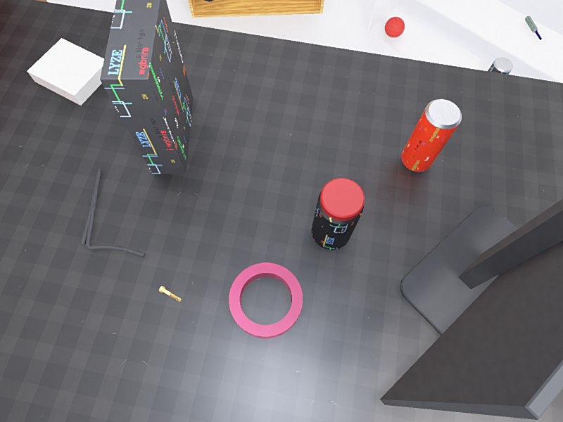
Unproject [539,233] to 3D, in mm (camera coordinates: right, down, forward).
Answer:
(275, 24, 446)

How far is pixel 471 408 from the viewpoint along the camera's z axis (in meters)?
0.269

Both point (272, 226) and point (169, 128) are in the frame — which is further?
point (272, 226)

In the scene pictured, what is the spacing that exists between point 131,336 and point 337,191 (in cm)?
35.9

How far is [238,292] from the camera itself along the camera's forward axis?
1.987 feet

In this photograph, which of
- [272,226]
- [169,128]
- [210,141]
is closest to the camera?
[169,128]

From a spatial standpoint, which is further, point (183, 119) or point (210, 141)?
point (210, 141)

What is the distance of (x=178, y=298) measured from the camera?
619 millimetres

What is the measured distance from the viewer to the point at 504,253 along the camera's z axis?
20.15 inches

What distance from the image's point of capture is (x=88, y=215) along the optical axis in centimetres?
66.9

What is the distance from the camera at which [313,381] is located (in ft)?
1.907

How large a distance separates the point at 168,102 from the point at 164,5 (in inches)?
5.04

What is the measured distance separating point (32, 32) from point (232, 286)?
67.1 centimetres

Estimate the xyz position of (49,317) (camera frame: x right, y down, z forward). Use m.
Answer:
(-0.339, 0.156, 0.611)

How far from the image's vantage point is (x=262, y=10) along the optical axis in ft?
6.074

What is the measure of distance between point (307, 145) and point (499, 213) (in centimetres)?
33.4

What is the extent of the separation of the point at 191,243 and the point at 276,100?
310mm

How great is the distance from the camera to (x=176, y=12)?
6.090ft

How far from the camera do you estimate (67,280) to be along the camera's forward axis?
63.3 centimetres

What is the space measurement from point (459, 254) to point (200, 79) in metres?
0.552

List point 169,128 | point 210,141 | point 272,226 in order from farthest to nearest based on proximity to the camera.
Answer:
1. point 210,141
2. point 272,226
3. point 169,128

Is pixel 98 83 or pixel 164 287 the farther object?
pixel 98 83

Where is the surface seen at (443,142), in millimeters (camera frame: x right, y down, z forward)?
(246, -104, 634)
